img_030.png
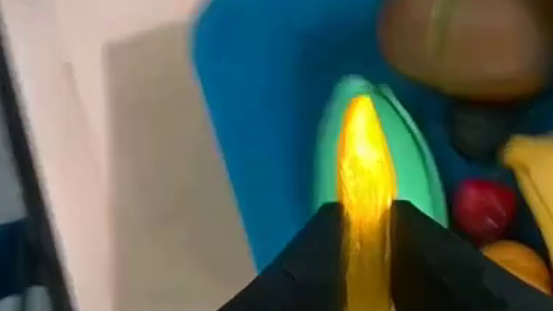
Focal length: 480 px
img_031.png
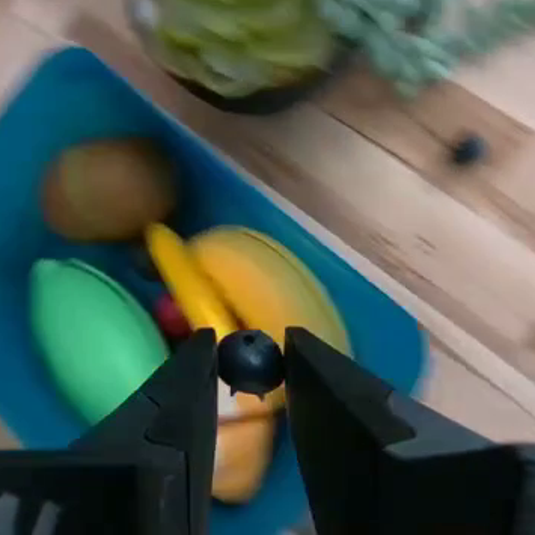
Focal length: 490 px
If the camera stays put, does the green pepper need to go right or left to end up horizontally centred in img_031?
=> Right
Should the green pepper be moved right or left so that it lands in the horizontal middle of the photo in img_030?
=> Left
